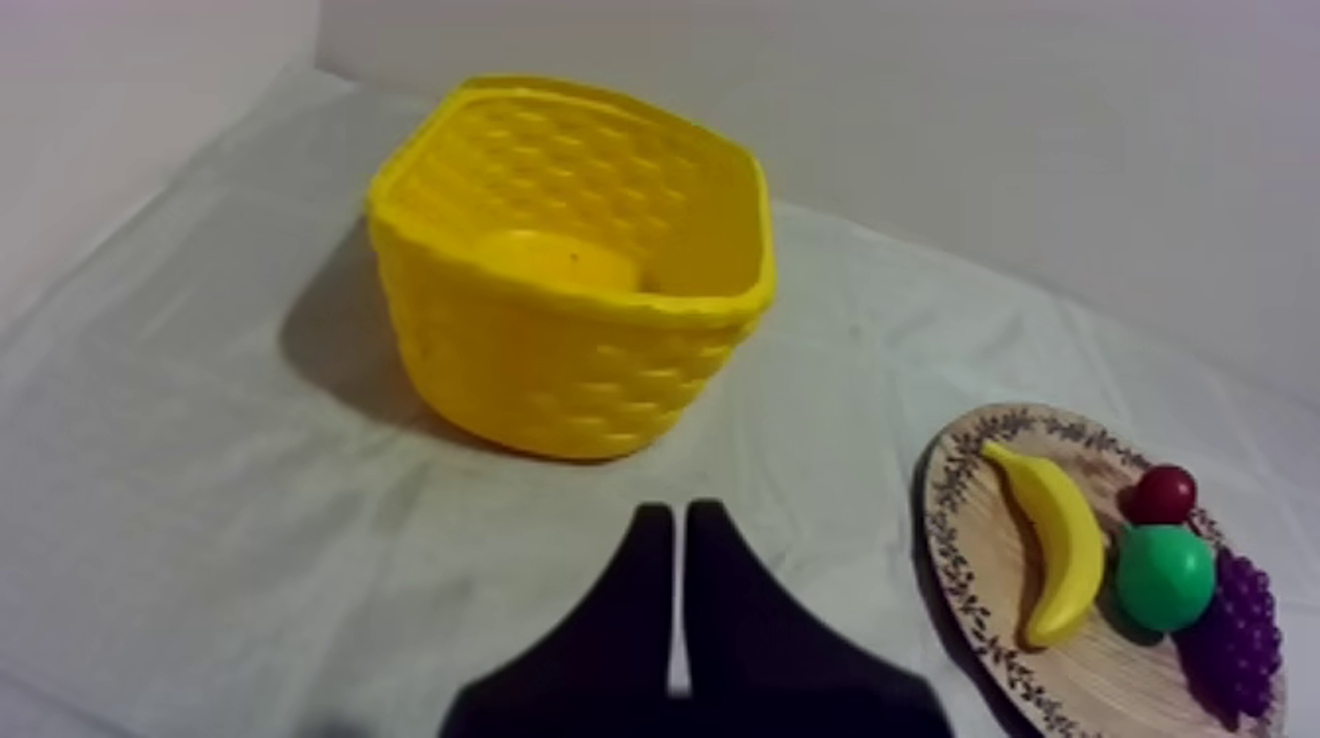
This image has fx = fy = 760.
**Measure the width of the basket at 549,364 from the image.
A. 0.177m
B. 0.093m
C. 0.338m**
A

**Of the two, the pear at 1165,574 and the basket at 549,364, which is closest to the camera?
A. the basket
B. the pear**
A

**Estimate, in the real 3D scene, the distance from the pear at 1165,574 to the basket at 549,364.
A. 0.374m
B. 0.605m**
A

